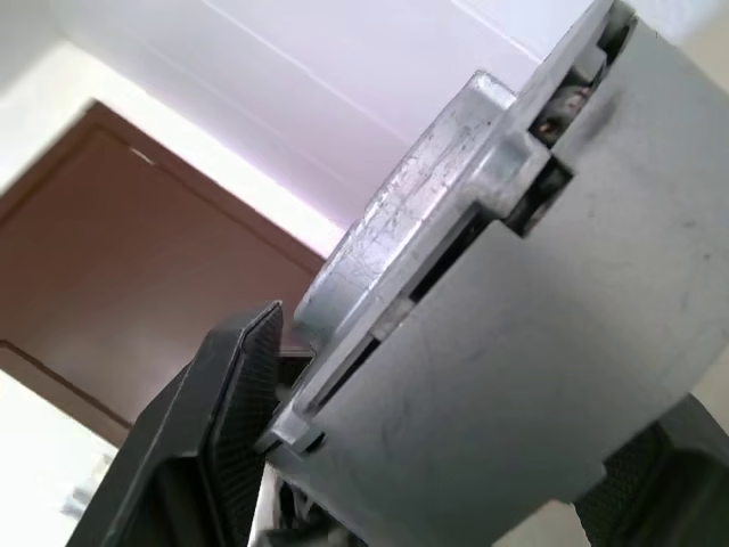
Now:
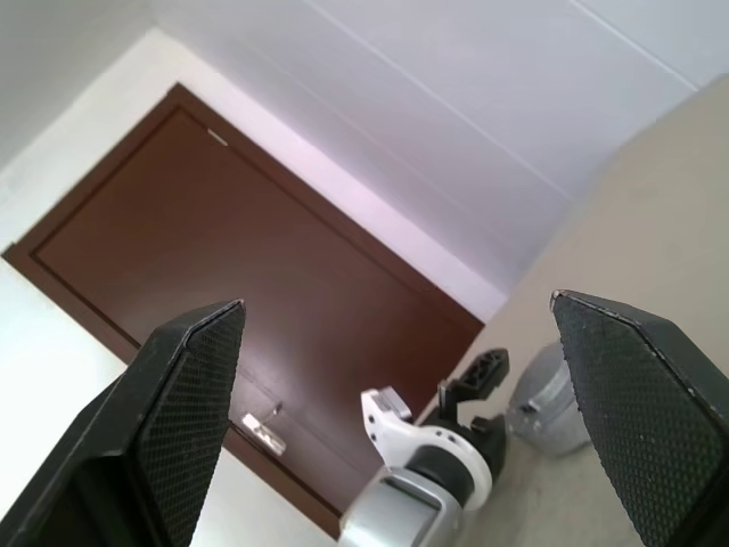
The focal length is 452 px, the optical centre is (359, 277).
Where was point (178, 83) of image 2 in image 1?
[95, 101]
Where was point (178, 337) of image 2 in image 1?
on the gripper
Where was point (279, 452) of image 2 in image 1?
hidden
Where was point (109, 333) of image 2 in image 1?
[34, 373]
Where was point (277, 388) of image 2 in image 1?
hidden
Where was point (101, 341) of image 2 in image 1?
[25, 382]
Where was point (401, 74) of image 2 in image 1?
[327, 86]
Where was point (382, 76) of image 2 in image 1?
[308, 89]
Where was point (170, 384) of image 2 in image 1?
on the gripper
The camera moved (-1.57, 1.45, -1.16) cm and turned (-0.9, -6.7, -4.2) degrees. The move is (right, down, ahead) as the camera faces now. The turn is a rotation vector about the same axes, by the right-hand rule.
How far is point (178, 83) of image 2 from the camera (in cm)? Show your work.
Match in image 1: (95, 101)
Lens distortion: small
Corrected for the turn = (95, 101) rotated by (0.9, 6.7, 4.2) degrees = (173, 87)
Shift in x = 173 − 178 = -5 px, too small to triangulate
Depth by eye ≈ 146.1 cm
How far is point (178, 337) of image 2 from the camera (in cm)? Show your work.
Match in image 1: it moves with the camera, so can't triangulate
Depth by eye ≈ 7.4 cm
